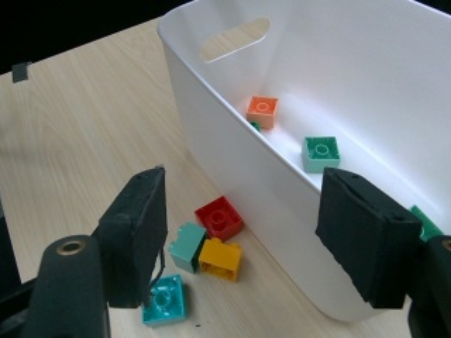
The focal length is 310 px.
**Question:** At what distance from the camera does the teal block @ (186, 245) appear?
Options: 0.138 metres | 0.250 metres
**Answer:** 0.250 metres

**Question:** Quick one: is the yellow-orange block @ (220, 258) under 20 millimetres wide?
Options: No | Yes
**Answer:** No

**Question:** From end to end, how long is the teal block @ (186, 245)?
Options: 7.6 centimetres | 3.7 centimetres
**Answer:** 3.7 centimetres

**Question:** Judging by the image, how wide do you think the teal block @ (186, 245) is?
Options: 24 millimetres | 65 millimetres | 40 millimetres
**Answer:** 24 millimetres

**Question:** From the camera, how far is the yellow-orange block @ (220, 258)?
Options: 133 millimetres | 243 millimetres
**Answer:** 243 millimetres

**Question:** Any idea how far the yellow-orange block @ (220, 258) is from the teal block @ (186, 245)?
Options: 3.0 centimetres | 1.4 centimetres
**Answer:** 3.0 centimetres

